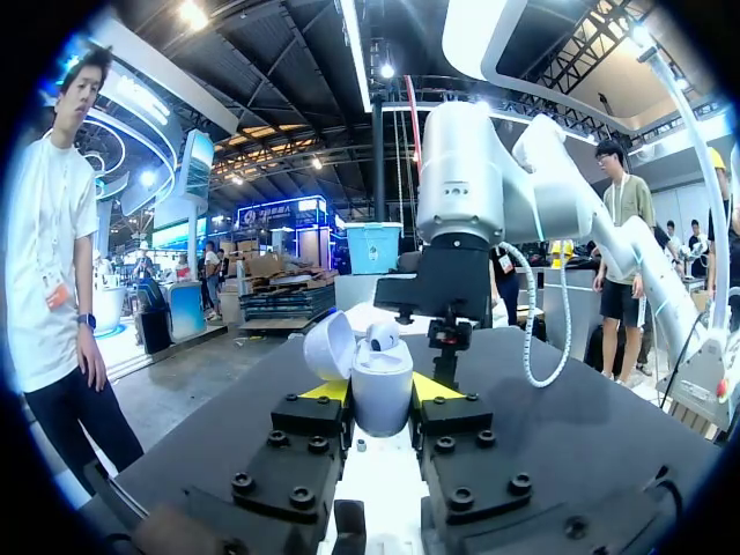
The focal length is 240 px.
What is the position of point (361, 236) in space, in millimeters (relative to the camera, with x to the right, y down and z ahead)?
(-122, -287, 1480)

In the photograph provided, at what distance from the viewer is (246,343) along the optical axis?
2584 mm

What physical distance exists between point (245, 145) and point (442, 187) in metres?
6.886

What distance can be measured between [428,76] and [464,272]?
11.300ft

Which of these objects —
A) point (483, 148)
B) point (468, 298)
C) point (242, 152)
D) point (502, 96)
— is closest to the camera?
point (468, 298)

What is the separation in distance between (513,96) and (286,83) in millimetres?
4002

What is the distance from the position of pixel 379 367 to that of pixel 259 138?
684.4cm

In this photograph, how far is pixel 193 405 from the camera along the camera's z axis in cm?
115.4

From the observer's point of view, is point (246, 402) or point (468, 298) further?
point (246, 402)

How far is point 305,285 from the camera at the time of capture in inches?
117.81

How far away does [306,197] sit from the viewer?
5.311 meters

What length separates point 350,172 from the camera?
18.522 ft

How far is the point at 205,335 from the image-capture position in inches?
98.66

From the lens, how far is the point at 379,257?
4.899 ft

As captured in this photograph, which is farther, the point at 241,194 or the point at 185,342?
the point at 241,194

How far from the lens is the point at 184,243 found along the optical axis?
12.149ft

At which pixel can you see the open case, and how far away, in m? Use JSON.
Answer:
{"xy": [382, 387], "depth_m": 0.089}

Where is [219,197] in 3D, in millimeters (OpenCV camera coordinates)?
(-4414, -2341, 5265)
